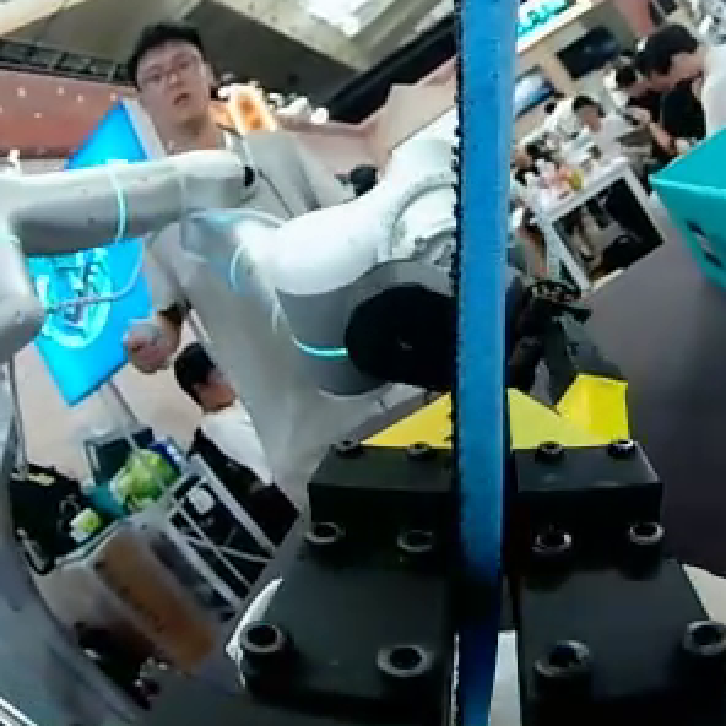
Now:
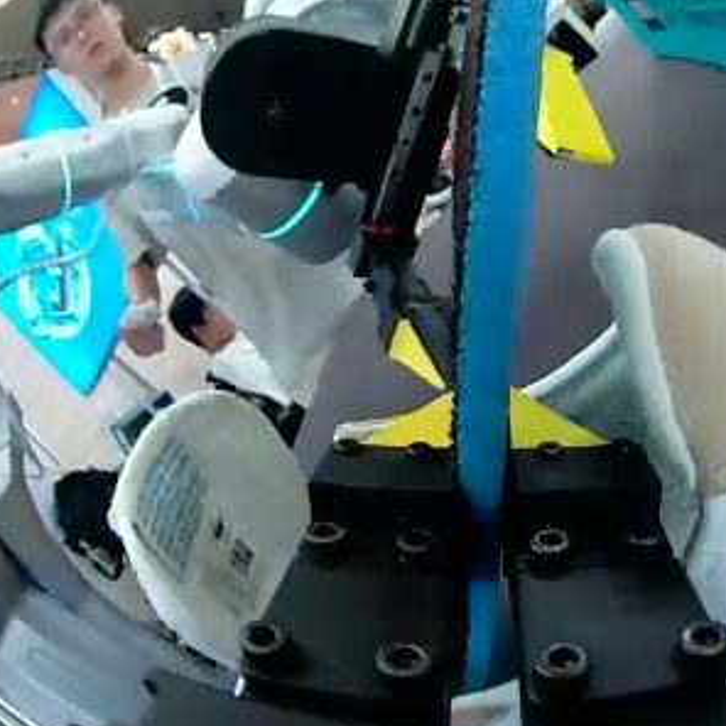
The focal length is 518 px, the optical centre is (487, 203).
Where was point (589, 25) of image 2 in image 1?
[647, 191]
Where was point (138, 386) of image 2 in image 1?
[123, 413]
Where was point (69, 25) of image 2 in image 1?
[165, 66]
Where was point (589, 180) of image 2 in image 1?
hidden
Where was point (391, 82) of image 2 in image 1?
hidden
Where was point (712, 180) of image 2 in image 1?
out of view
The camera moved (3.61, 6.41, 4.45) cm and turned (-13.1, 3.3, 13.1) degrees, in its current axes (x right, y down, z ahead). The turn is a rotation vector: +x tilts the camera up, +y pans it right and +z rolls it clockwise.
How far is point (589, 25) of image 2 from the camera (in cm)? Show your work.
In image 1: (647, 191)
Lens distortion: too large to triangulate
Depth ≈ 250.9 cm
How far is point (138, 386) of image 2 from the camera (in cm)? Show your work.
In image 1: (123, 413)
Lens distortion: too large to triangulate
Depth ≈ 211.9 cm
